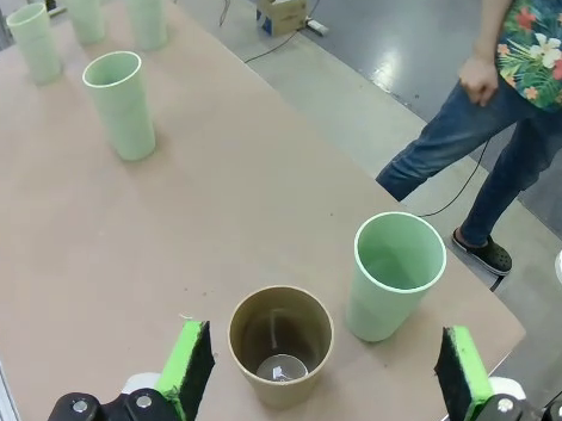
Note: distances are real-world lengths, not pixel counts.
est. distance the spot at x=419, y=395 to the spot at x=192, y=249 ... 0.349 m
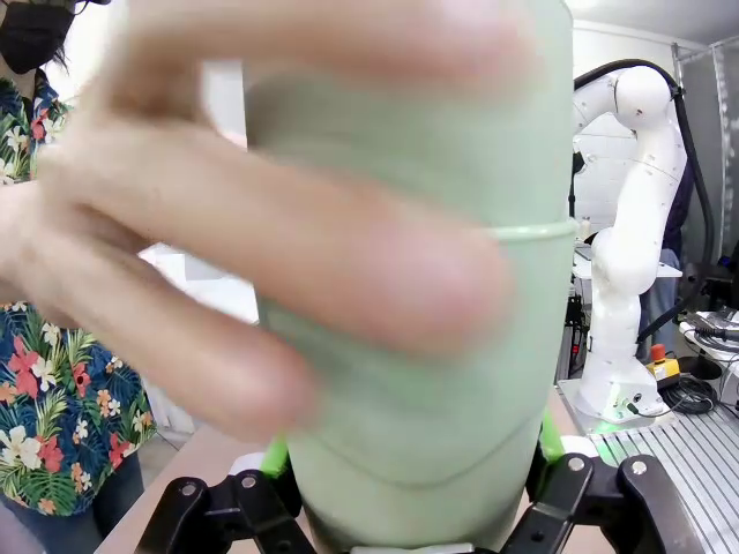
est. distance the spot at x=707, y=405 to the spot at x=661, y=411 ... 0.153 m
